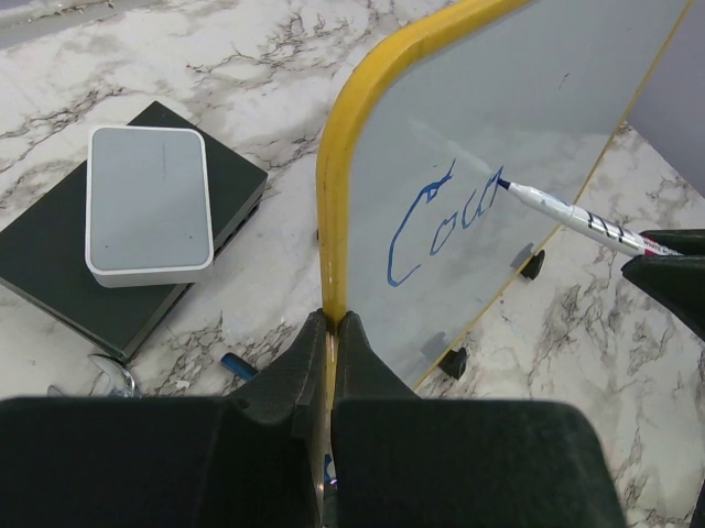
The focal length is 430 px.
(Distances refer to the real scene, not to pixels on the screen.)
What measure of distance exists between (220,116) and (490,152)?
30.7 centimetres

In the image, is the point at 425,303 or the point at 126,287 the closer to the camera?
the point at 425,303

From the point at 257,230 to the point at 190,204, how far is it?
0.088 metres

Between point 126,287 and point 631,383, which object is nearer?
point 126,287

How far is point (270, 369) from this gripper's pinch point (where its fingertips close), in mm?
55

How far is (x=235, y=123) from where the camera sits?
39.1cm

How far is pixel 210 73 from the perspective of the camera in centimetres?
40.3

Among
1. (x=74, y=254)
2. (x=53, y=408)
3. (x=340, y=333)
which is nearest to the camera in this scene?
(x=53, y=408)

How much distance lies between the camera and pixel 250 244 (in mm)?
352

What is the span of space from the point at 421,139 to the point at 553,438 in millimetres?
93

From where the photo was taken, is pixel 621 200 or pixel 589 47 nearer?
pixel 589 47

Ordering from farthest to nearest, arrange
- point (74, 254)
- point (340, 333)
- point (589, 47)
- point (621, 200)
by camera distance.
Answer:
point (621, 200) → point (74, 254) → point (589, 47) → point (340, 333)

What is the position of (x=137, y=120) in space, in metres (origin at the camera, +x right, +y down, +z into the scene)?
(-0.159, -0.108, 0.310)

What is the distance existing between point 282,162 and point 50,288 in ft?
0.691

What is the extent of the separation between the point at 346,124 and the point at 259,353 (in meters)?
0.262

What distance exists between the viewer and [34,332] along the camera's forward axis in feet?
0.923

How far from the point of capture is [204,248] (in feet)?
0.876

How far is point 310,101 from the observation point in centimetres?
42.9

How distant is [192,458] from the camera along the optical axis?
3.3cm

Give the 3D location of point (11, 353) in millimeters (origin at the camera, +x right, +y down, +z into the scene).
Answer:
(-220, 54, 273)

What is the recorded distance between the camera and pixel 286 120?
1.350 feet

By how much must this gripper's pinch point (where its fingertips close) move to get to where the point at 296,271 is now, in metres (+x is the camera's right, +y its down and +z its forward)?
(-0.042, -0.017, 0.208)

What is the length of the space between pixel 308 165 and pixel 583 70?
262 millimetres

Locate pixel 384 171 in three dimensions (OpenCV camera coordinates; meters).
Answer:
(0.007, -0.025, 0.109)

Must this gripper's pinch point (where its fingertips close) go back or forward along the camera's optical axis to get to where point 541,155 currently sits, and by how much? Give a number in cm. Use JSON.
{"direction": "forward", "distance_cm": 5.2}

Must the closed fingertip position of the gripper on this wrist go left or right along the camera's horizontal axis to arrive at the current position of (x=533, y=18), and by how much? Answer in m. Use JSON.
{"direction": "right", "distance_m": 0.058}

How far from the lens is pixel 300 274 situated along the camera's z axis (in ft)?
1.170
